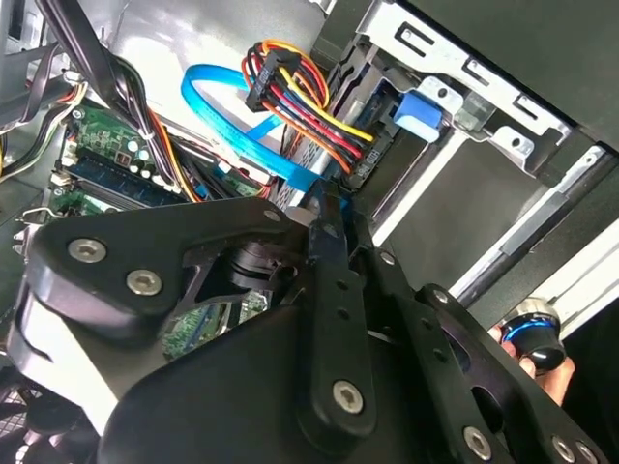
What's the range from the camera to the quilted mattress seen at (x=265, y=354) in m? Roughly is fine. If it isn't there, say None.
None

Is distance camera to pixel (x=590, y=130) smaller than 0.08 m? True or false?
false

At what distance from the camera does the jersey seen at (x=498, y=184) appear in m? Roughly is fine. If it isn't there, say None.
None

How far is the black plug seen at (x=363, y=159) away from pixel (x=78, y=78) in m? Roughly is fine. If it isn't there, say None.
0.20 m

